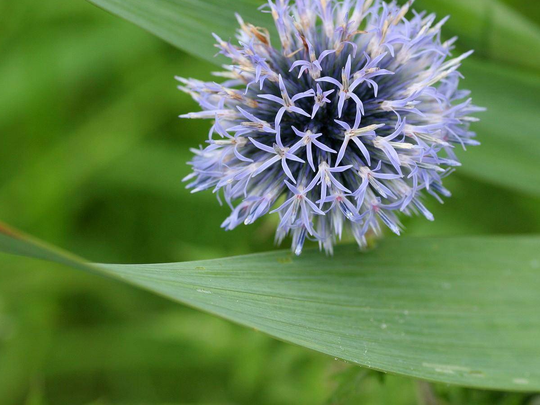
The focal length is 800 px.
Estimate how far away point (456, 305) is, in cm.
11.6
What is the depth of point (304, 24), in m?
0.117
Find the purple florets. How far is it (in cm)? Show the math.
Position in the image: (333, 115)
Opposite edges: (186, 178), (469, 53)
Size in the image = sqrt((469 - 186)**2 + (178 - 53)**2) = 309 px
Actual size ~ 4.4 cm
Depth = focal length * actual size / size in the image = 800 * 4.4 / 309 = 11.4 cm
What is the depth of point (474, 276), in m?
0.119
